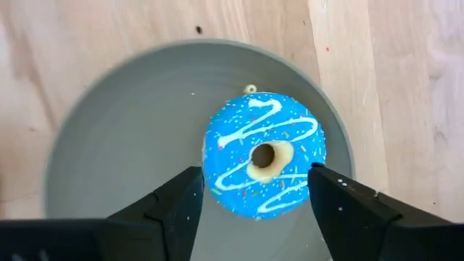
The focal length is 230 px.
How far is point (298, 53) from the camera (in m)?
0.167
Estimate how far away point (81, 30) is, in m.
0.145
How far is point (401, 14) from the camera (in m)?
0.175
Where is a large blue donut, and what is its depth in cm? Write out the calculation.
Pixel: (262, 117)
Edge pixels: (264, 93), (264, 218)
Span in the image = 218 - 93 = 125 px
Physical span ≈ 7.9 cm
Distance = focal length · physical span / span in the image = 230 · 7.9 / 125 = 14.5 cm
